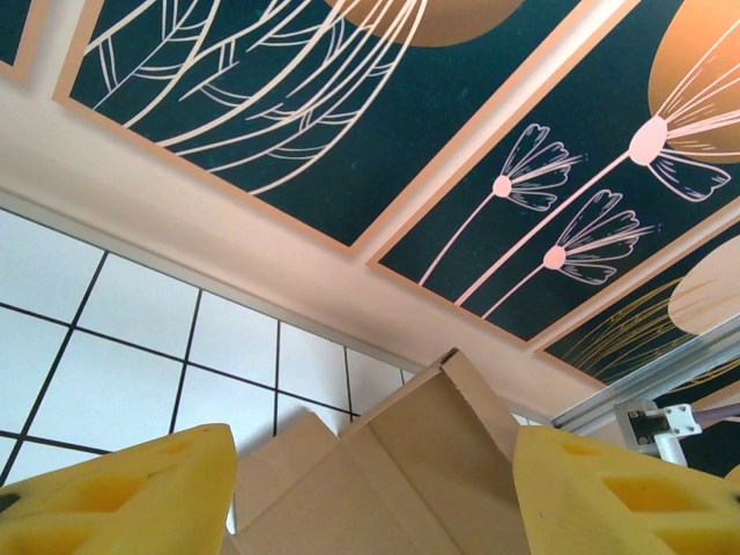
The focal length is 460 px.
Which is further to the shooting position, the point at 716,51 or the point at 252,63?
the point at 716,51

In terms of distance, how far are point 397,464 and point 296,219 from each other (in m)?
0.299

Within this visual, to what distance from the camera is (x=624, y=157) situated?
0.501 meters

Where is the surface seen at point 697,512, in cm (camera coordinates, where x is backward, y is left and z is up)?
(-6.1, -4.4, -3.1)

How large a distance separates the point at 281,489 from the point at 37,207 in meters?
0.357

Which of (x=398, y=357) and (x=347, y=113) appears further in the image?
(x=398, y=357)

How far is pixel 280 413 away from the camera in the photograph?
18.51 inches

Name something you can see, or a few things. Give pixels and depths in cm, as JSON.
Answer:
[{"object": "paper box", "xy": [405, 463], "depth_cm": 51.2}]

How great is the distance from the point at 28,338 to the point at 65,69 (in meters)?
0.223

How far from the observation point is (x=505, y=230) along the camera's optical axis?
55.5 centimetres

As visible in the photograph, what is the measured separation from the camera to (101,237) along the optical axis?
0.462 metres

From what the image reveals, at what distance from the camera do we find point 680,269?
0.640m

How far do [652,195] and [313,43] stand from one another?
0.428 metres

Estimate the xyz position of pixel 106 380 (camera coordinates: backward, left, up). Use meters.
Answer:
(-0.377, 0.217, -0.084)

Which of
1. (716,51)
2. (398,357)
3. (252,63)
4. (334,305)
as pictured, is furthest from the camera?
(398,357)

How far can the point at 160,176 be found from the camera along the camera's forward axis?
0.452m

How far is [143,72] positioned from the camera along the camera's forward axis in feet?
1.267

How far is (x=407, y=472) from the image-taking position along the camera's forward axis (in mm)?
515
